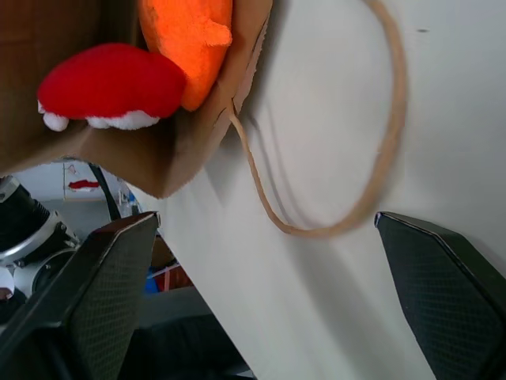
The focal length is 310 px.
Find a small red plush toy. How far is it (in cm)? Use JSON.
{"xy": [122, 86], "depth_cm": 15.3}
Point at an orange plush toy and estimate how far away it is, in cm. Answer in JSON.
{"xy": [188, 31], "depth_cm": 15.0}
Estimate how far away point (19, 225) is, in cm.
27.9
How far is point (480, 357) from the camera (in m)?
0.060
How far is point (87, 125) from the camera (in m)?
0.171
